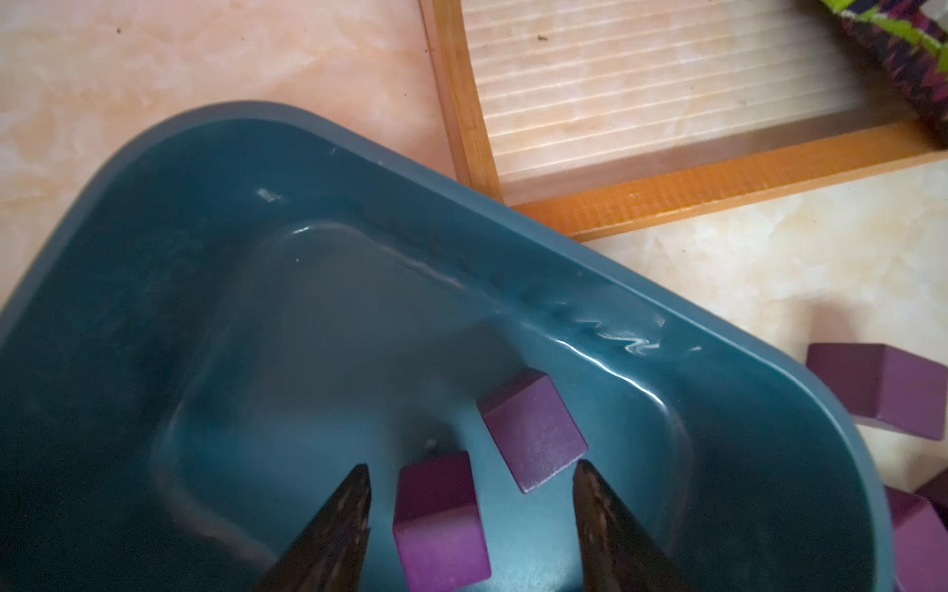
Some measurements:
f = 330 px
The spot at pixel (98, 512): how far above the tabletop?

2.5 centimeters

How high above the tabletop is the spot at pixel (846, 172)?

2.5 centimeters

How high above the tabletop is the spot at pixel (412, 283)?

0.0 centimeters

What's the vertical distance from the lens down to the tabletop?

15.7 centimeters

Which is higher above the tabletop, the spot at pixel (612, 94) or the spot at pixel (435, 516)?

the spot at pixel (435, 516)

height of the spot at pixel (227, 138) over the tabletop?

6.0 centimeters

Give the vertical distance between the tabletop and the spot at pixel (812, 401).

6.4 centimeters

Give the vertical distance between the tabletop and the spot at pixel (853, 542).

6.1 centimeters

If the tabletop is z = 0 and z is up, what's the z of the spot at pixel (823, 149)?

2.2 centimeters

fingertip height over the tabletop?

5.7 centimeters

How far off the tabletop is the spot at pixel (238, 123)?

6.4 centimeters

